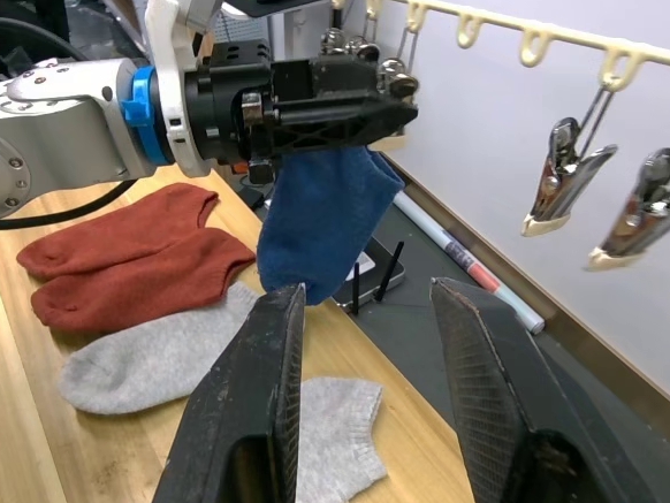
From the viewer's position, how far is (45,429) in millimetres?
343

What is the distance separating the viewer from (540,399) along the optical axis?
2.42 inches

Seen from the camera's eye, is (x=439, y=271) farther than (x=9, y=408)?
Yes

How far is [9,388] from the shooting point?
0.364 metres

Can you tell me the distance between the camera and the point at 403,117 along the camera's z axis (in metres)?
0.248

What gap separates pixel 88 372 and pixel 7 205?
193mm

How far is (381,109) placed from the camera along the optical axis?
238 millimetres

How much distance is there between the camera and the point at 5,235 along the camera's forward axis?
0.482m

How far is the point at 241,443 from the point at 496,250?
127.5 cm

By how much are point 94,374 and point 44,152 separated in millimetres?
222

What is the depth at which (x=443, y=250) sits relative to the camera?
1.371 m

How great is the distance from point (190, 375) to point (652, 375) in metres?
1.050

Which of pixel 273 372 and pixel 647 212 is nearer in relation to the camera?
pixel 273 372

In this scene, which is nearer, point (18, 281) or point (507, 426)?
point (507, 426)

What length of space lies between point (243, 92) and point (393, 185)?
0.129 metres

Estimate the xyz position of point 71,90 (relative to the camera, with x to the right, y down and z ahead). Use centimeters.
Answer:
(-12.8, -7.9, 21.5)

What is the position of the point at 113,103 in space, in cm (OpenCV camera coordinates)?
(-10.9, -7.3, 21.9)

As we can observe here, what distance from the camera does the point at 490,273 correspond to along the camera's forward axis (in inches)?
50.07

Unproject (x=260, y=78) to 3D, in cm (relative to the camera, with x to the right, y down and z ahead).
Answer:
(-3.8, -8.8, 22.7)

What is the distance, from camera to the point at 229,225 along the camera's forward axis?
505 millimetres

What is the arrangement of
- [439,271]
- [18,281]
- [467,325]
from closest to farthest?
1. [467,325]
2. [18,281]
3. [439,271]

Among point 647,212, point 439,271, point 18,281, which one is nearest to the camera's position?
point 647,212

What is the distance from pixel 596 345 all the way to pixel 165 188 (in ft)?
3.446
